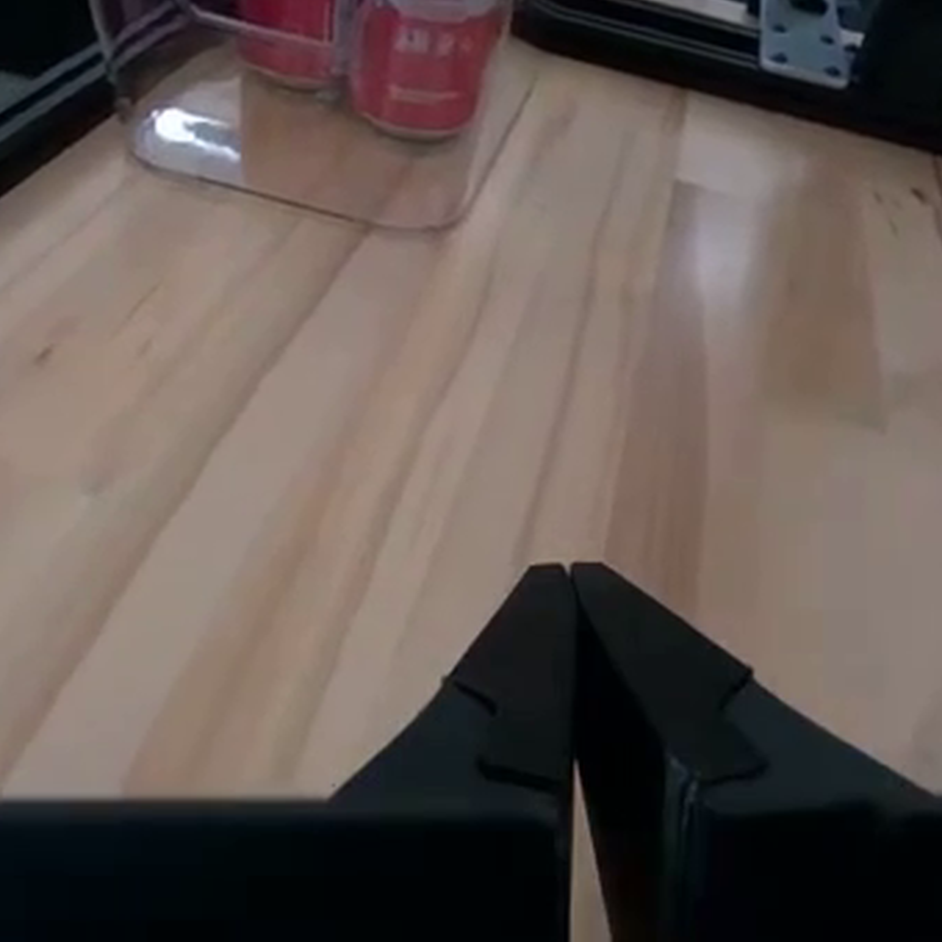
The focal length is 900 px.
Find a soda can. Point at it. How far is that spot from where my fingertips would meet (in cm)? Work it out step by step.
Where the fingertips would meet: pixel (558, 610), depth ≈ 11.0 cm
Soda can: pixel (433, 9), depth ≈ 35.8 cm
Forward = object depth − fingertip depth = 35.8 − 11.0 = 24.8 cm
Right of the fingertips ≈ -2.7 cm
Down from the fingertips ≈ -19.7 cm
Total distance = √(forward² + right² + down²) = √(24.8² + (-2.7)² + (-19.7)²) = 31.8 cm
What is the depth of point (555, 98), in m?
0.48
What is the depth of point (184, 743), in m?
0.20
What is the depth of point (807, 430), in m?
0.32
